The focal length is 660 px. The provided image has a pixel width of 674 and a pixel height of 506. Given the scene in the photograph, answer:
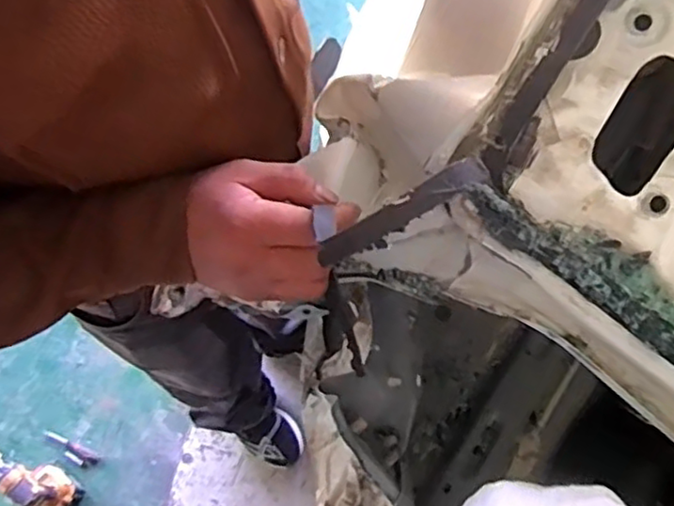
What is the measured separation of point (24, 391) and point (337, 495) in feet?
3.60

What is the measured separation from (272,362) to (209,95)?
1175 millimetres

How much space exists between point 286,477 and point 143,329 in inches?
30.79

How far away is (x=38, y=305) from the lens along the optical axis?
0.44m

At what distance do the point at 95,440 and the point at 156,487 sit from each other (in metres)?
0.18

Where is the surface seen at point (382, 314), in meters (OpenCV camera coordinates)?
(0.043, 0.058, 0.624)

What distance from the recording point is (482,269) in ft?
1.50

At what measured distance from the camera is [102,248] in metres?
0.44

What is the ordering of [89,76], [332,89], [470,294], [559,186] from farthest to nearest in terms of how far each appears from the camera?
[332,89]
[470,294]
[559,186]
[89,76]

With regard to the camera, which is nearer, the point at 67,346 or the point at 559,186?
the point at 559,186

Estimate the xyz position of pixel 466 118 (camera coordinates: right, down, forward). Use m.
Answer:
(0.082, -0.084, 0.413)

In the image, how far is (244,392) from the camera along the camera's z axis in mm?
1317

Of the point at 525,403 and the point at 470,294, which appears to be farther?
the point at 525,403

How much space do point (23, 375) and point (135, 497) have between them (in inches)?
16.74

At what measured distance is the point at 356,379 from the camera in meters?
0.61

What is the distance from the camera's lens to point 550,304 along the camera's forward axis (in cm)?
43.1

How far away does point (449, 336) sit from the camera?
0.96 meters

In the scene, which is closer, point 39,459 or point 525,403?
point 525,403

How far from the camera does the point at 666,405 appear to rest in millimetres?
394

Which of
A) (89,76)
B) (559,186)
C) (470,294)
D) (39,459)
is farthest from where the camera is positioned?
(39,459)

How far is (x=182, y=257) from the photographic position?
1.470 feet

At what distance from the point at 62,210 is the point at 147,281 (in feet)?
0.24

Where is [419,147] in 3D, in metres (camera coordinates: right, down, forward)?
(0.056, -0.072, 0.447)
